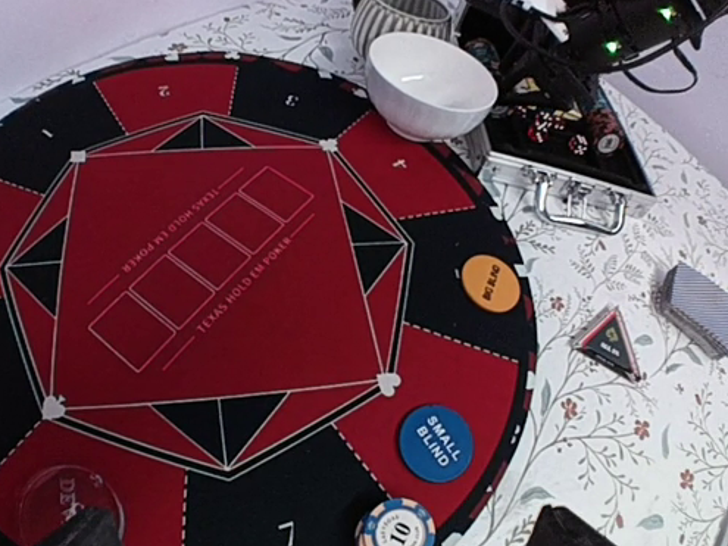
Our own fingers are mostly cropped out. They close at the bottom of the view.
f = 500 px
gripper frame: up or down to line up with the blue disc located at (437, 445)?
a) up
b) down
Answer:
b
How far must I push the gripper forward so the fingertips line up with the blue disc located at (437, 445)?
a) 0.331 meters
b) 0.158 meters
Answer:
b
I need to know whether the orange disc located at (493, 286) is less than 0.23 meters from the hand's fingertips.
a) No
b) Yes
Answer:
a
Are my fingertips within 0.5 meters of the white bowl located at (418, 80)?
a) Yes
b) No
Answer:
a
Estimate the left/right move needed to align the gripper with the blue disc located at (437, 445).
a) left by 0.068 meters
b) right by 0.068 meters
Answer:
b
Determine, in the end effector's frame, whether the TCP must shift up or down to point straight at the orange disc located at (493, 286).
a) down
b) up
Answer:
a
